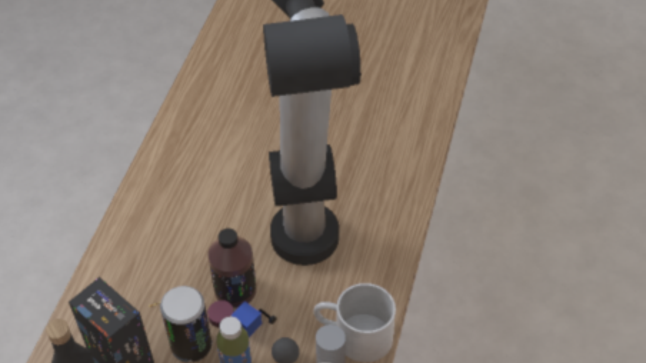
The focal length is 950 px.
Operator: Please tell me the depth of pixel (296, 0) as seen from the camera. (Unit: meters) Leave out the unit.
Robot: 1.41
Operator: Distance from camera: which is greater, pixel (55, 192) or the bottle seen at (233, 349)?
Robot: pixel (55, 192)
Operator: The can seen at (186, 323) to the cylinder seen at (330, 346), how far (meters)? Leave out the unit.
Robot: 0.21
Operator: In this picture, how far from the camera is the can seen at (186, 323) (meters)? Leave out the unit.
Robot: 1.37
